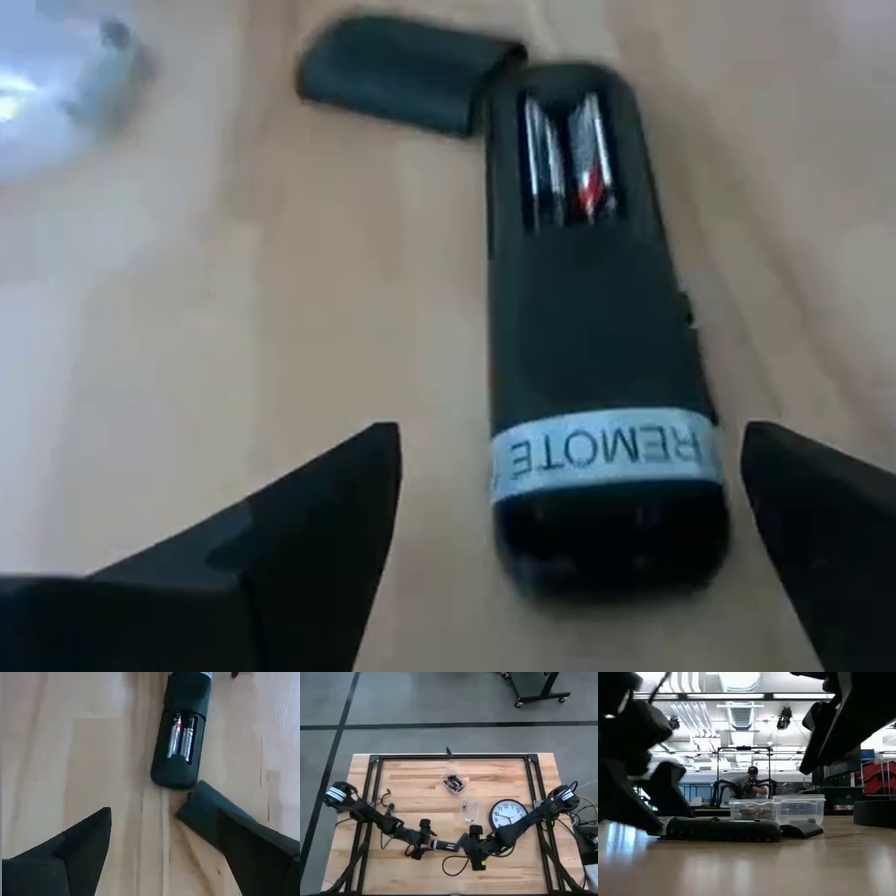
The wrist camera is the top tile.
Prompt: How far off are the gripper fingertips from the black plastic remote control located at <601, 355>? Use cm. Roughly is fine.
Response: around 2 centimetres

